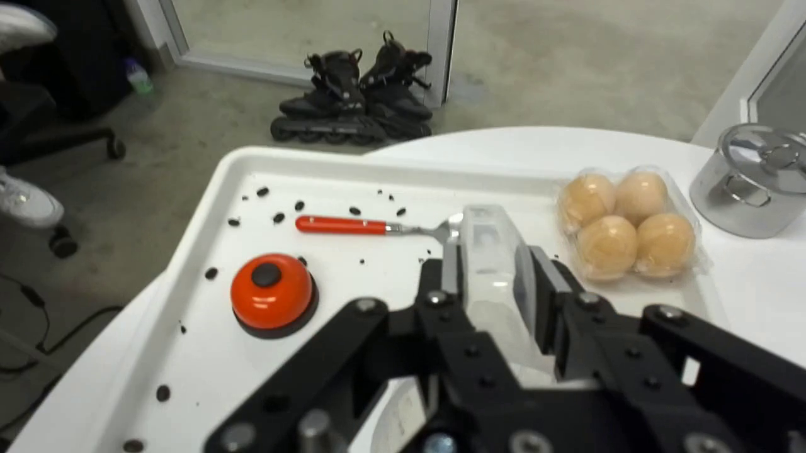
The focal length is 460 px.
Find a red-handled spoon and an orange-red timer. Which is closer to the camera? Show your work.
Red-handled spoon: pixel (342, 226), depth ≈ 43.2 cm
Orange-red timer: pixel (270, 293), depth ≈ 35.1 cm
Compare the depths: 35.1 < 43.2
Closer to the camera: orange-red timer
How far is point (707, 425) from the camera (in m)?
0.078
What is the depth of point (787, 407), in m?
0.094
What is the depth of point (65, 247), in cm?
127.7
